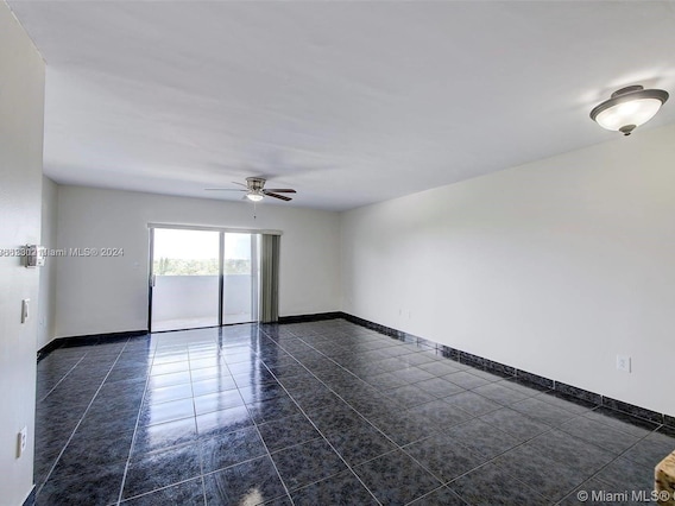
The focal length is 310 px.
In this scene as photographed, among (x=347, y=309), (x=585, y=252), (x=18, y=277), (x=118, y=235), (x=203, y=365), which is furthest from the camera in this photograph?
(x=347, y=309)

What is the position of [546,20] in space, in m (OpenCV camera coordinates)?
(0.99, -1.10, 1.42)

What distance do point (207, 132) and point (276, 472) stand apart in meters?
2.74

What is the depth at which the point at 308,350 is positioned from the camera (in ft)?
15.2

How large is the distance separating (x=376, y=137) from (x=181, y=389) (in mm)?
3247

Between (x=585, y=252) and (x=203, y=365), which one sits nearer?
(x=585, y=252)

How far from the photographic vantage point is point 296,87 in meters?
2.06

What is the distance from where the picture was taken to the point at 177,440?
7.94 feet

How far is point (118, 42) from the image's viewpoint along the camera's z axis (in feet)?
5.52

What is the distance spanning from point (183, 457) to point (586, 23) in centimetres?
348

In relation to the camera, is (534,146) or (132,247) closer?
(534,146)

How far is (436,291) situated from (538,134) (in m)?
2.59

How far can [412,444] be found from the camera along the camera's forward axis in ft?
7.49

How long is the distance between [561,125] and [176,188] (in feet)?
16.8

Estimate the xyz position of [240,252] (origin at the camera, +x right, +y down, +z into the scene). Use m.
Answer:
(-1.98, -0.01, 6.49)

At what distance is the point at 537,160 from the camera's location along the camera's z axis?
11.0 ft

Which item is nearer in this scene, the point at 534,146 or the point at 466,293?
the point at 534,146

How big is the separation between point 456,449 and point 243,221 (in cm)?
530

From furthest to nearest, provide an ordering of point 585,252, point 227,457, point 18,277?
point 585,252 > point 227,457 > point 18,277

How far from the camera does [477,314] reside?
402 centimetres

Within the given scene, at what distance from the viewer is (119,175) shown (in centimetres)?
438

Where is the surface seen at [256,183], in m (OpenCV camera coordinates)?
(-1.08, -0.93, 4.21)

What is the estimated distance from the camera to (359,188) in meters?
4.86
